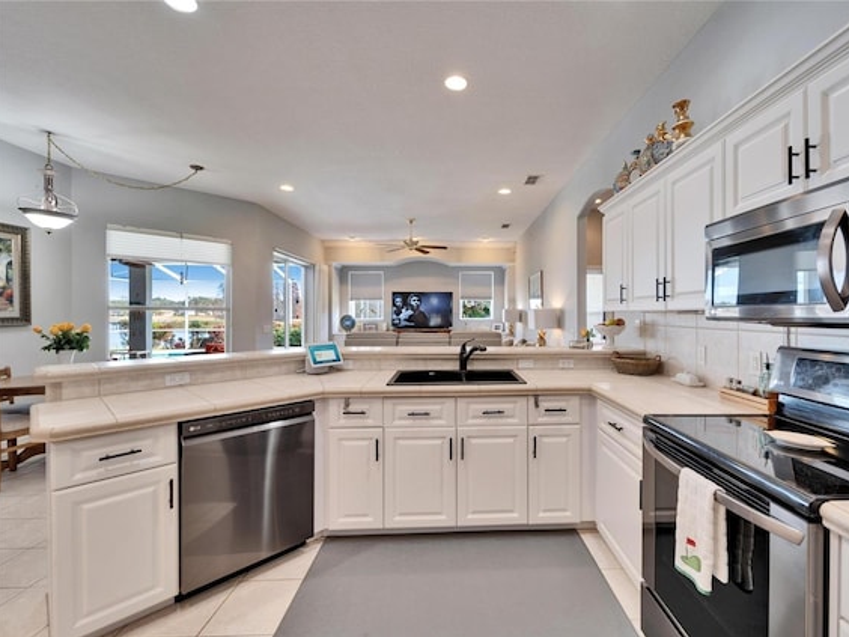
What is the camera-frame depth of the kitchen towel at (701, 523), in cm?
114.8
